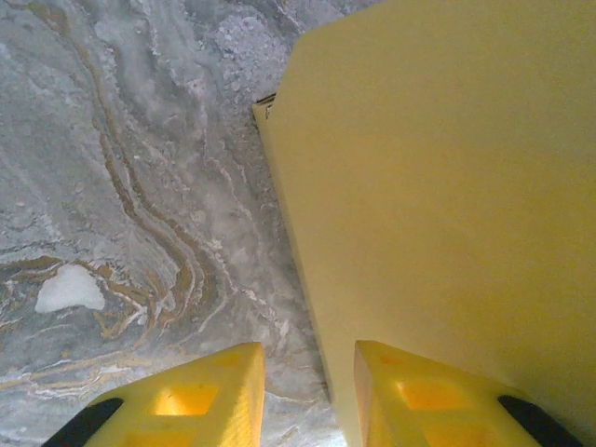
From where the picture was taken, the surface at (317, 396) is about 22.6 cm away.
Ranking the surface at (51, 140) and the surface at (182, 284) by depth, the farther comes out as the surface at (182, 284).
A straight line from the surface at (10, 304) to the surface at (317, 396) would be 17.0 cm long.
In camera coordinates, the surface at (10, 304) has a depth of 12.0 cm.
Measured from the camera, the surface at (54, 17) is 11.4 cm away.
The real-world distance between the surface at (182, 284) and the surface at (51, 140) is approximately 7.3 cm.
